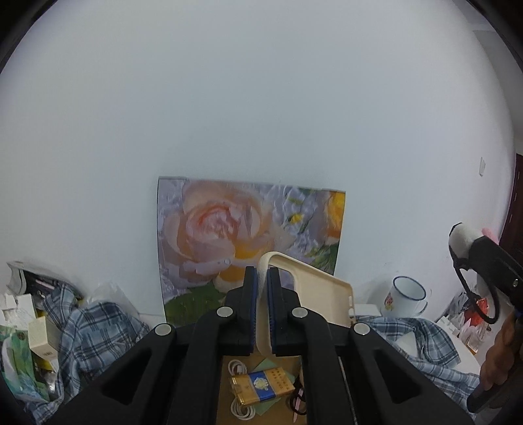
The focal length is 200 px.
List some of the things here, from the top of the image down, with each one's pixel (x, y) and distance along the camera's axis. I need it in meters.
floral picture panel: [209, 231], 0.287 m
clear plastic bag: [110, 292], 0.292 m
white enamel mug: [405, 296], 0.361 m
yellow cigarette pack: [254, 387], 0.215 m

